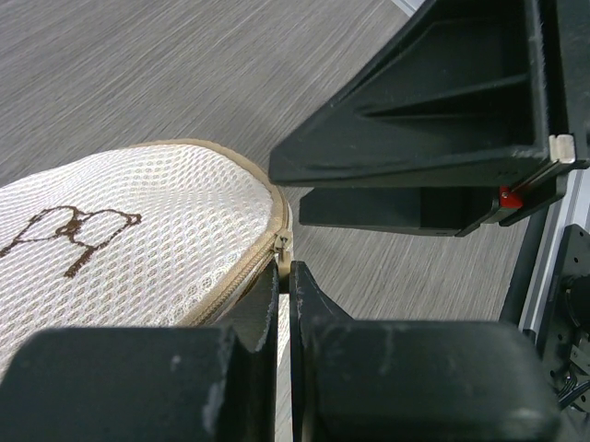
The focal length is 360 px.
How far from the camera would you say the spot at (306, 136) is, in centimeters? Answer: approximately 12 cm
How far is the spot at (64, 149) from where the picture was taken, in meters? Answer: approximately 0.26 m
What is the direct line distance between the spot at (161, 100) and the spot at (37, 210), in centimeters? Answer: approximately 17 cm
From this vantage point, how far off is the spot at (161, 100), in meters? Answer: approximately 0.30 m
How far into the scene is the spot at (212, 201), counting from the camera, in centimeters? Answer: approximately 14 cm
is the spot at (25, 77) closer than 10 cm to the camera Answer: no
